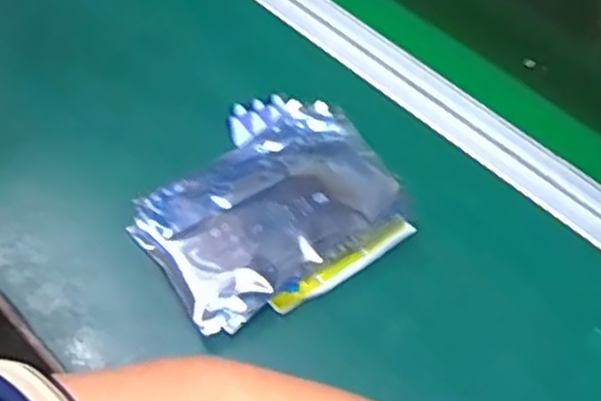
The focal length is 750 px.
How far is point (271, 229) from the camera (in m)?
0.47
